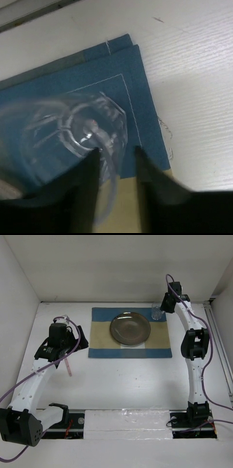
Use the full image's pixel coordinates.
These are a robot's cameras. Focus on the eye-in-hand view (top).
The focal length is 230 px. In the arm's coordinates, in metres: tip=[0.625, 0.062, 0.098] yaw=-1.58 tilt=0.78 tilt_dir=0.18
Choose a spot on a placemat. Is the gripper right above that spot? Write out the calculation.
Placemat: pixel (84, 76)
Where the gripper would land: (132, 135)
Gap right in the image ~ -0.042 m
Gap up in the image ~ 0.054 m
Image right, in the arm's axes = (cos(yaw), sin(yaw)) = (cos(-1.58), sin(-1.58)) = (-0.009, -1.000)
Image up, in the arm's axes = (-sin(yaw), cos(yaw)) = (1.000, -0.009)
Move = gap right * image right + gap up * image up = -0.042 * (-0.009, -1.000) + 0.054 * (1.000, -0.009) = (0.054, 0.042) m
Target = tip + move = (0.625, 0.062) + (0.054, 0.042) = (0.679, 0.104) m
Distance to move = sqrt(0.054**2 + 0.042**2) = 0.068 m
Lined up (within 0.02 m)? 0.068 >= 0.02, so no
